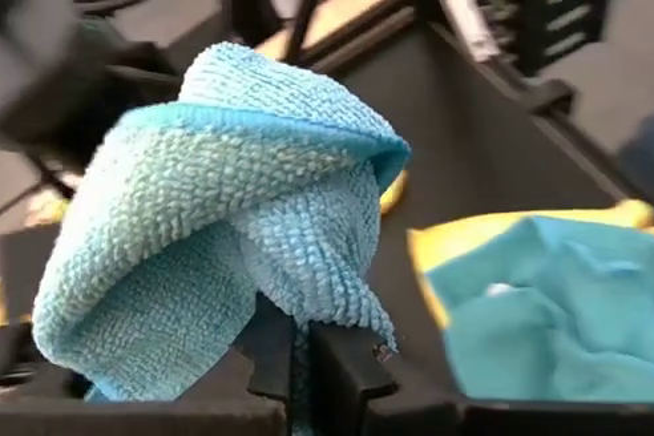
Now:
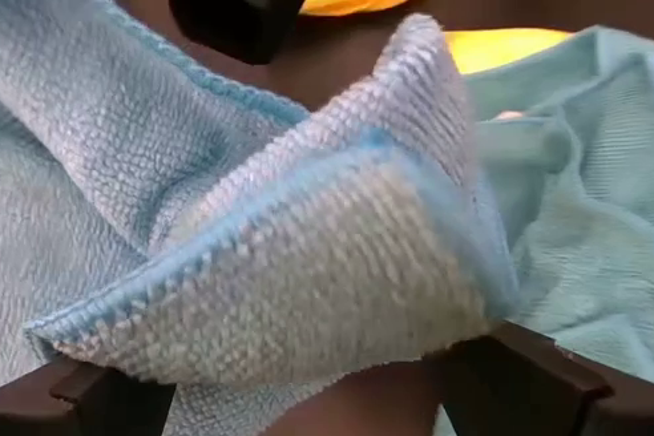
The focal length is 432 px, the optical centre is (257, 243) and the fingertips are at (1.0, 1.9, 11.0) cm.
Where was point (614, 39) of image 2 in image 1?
[546, 222]
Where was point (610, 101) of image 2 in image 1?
[567, 275]
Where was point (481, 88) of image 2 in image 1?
[468, 266]
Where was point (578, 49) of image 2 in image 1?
[525, 229]
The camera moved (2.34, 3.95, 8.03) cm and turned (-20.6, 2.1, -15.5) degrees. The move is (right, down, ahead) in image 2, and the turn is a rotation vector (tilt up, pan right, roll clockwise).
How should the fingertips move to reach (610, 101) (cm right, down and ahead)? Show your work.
In image 1: (567, 275)
Lens distortion: small
Corrected for the turn = (567, 275) rotated by (20.6, -2.1, 15.5) degrees = (546, 200)
Disparity in y = 200 − 101 = 99 px
Pixels from centre = 200 − 243 = -43 px
Depth = (focal length × move down − pixels from centre × move ahead) / disparity = (432 × 3.95 − (-43) × 8.03) / 99 = (1706.4 − (-345.29)) / 99 = 2051.69 / 99 = 20.7 cm
Right of the camera ≈ 17.2 cm
Down from the camera ≈ -6.9 cm
Offset = (right, down, depth) − fingertips = (17.2, -6.9, 20.7) − (1.0, 1.9, 11.0) = (16.2, -8.8, 9.7) cm
Is that point where the fingertips would close? no
